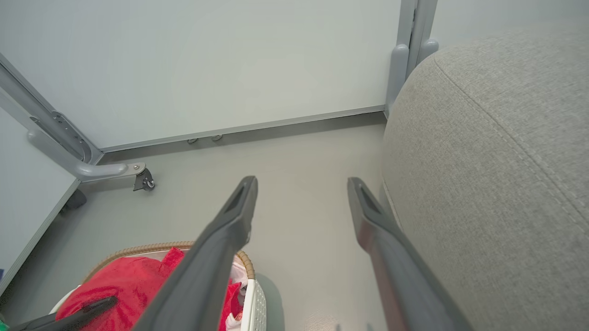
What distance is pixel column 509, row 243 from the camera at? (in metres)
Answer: The distance between the lens and pixel column 509, row 243 is 0.154 m.
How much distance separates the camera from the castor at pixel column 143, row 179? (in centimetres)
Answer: The castor at pixel column 143, row 179 is at a depth of 64.2 cm.
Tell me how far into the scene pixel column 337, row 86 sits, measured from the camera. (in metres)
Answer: Measured from the camera, pixel column 337, row 86 is 0.592 m away.
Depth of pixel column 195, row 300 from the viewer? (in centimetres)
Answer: The distance from the camera to pixel column 195, row 300 is 5.6 cm.
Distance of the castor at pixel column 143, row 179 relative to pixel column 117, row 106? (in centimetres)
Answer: Measured in 3D, the distance from pixel column 117, row 106 to the castor at pixel column 143, row 179 is 22.1 cm.
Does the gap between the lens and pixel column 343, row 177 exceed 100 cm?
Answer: Nope.
